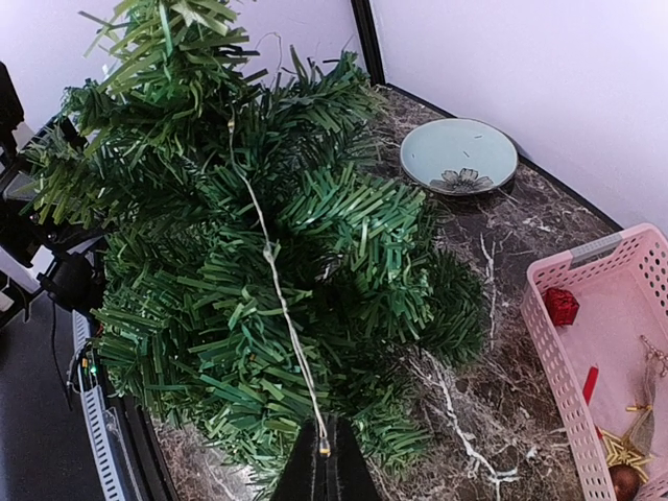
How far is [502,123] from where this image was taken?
56.2 centimetres

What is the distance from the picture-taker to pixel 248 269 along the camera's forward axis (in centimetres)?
13.0

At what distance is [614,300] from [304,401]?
17.92 inches

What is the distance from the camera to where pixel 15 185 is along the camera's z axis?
0.541 ft

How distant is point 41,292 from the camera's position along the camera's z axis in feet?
2.146

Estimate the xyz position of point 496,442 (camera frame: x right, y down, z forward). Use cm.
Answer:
(18.4, 20.4, 31.5)

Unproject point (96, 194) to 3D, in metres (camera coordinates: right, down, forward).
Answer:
(-0.097, -0.024, 0.129)

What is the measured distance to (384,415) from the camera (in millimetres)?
157

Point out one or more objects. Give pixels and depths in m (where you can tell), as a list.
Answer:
- flowered dish (459,157): 0.557 m
- thin wire (269,256)
- brown ball (624,482)
- gold star (626,451)

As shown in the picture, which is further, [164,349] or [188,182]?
[188,182]

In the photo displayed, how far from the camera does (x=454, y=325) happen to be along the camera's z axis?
20.9cm

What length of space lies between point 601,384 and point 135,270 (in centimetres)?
46.0

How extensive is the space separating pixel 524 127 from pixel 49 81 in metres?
0.831

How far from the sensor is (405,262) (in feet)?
0.478

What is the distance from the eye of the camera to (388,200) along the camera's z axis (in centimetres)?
15.1

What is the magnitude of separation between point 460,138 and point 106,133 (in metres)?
0.597

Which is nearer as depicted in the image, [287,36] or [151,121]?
[151,121]

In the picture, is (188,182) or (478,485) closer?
(188,182)
